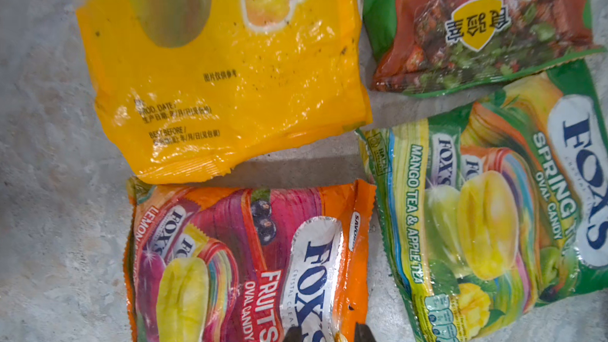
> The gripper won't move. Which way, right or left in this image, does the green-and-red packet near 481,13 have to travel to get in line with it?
left
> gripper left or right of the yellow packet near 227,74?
right
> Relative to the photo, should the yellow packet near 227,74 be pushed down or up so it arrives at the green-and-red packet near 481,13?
up
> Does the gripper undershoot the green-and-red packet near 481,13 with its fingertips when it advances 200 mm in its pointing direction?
nope
